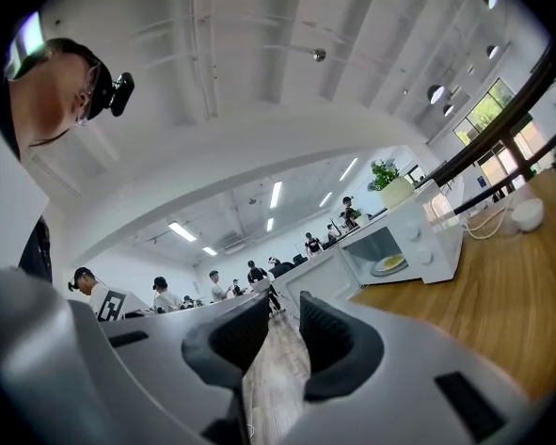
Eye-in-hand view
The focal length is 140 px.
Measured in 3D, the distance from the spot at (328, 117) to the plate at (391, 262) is 2.9 m.
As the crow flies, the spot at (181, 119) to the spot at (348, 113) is 3.3 m.
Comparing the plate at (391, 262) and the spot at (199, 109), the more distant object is the spot at (199, 109).
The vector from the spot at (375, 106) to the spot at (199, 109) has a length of 4.2 m.
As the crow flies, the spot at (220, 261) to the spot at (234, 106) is 4.8 m.
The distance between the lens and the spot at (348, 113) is 2.5 m.
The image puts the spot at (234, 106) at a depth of 2.0 m.
